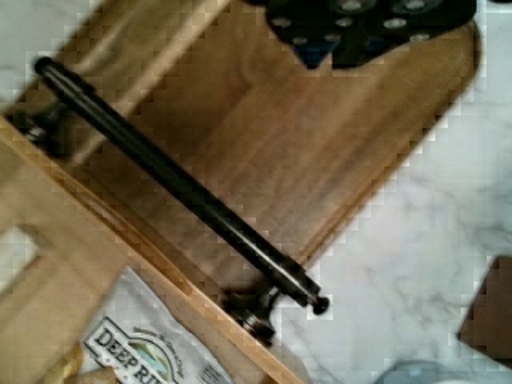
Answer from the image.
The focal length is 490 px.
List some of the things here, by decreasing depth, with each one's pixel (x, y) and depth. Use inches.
- wooden board: [296, 152], 17.7 in
- white chip bag: [133, 333], 15.8 in

